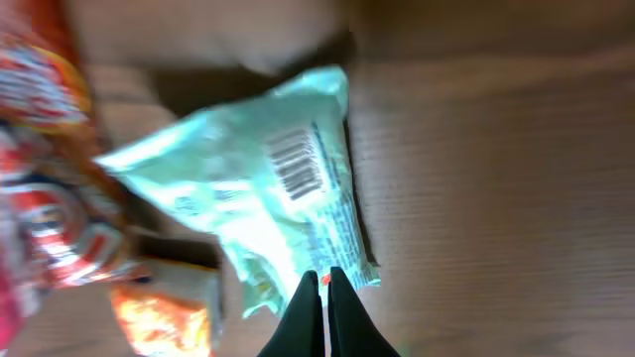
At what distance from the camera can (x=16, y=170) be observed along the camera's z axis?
107 mm

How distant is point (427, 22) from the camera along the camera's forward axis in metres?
0.105

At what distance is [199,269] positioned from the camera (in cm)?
18.2

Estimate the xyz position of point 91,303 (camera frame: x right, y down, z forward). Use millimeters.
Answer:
(-156, 89, 223)

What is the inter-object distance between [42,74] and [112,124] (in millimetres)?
30

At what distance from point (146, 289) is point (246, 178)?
106 millimetres

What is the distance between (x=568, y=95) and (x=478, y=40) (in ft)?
0.142

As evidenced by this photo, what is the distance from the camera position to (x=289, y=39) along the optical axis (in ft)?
0.359

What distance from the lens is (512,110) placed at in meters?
0.123

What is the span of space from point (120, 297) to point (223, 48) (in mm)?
140

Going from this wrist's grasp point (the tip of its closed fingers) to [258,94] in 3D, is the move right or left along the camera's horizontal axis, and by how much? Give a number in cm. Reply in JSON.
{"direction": "left", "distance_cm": 2.1}

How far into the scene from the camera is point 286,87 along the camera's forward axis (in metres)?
0.113

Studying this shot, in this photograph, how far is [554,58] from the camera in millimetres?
110

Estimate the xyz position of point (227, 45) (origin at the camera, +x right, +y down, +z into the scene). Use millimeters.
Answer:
(-30, -46, 111)

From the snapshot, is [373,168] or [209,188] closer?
[209,188]

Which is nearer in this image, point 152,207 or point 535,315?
point 152,207

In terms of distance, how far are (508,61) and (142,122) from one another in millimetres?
141

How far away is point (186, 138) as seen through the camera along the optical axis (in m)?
0.111

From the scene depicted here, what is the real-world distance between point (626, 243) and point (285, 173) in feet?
0.611

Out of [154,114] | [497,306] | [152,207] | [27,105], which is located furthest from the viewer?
[497,306]

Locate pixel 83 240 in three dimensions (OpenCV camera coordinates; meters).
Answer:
(-0.094, 0.026, 0.130)

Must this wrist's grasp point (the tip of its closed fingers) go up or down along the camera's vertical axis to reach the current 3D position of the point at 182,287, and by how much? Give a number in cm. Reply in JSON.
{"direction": "down", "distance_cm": 2.5}

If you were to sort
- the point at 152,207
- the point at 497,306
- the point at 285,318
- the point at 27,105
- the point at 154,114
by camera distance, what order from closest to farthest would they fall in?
the point at 285,318 → the point at 27,105 → the point at 154,114 → the point at 152,207 → the point at 497,306

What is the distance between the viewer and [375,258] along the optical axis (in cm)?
18.0

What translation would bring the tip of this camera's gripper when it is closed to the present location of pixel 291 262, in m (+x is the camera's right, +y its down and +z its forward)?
(-0.009, -0.001, 0.032)

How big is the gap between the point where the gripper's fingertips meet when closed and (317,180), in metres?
0.039

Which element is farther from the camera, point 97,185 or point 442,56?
point 97,185
